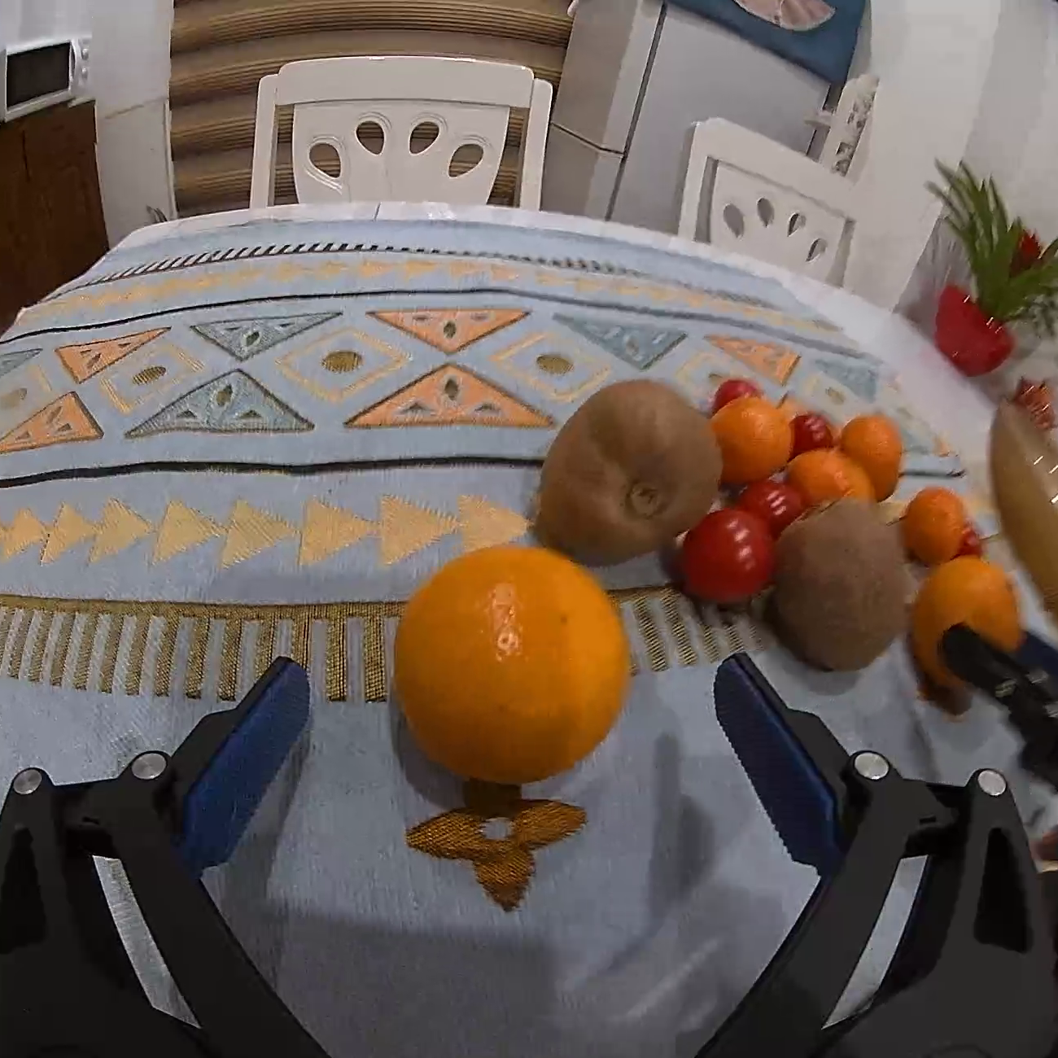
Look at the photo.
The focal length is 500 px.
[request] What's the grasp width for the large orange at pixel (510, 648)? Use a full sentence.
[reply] The width of the large orange at pixel (510, 648) is 5.0 centimeters.
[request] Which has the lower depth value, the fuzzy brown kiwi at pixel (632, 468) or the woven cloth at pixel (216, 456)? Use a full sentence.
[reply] Comparing the fuzzy brown kiwi at pixel (632, 468) with the woven cloth at pixel (216, 456), the nearer to the camera is the fuzzy brown kiwi.
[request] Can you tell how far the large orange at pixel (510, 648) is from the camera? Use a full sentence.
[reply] As far as I can tell, the large orange at pixel (510, 648) is 9.4 centimeters from the camera.
